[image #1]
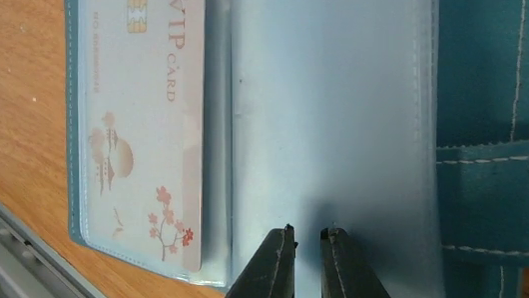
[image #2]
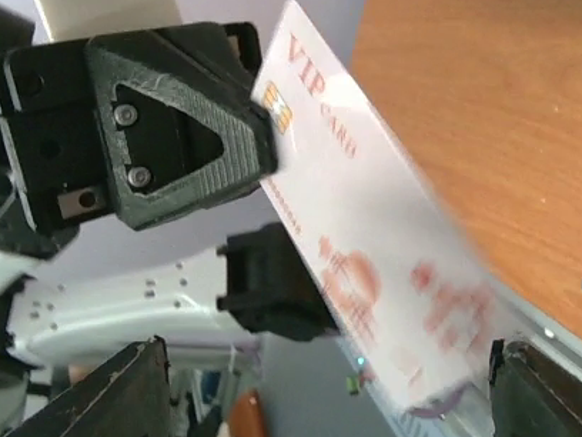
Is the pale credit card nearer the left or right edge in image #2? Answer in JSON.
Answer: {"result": "right"}
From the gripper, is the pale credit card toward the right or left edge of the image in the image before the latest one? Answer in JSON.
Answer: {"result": "left"}
